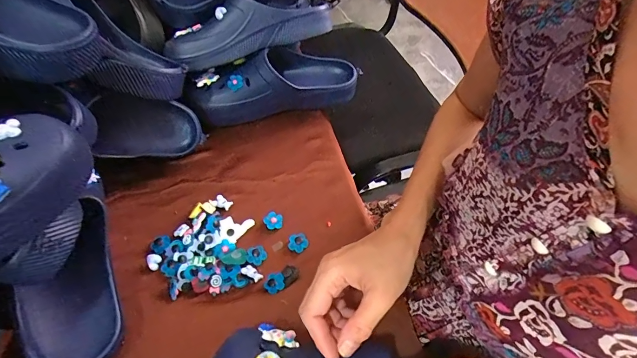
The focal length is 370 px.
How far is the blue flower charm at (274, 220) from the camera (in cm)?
48.8
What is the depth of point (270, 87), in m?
0.548
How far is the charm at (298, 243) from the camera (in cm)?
46.8
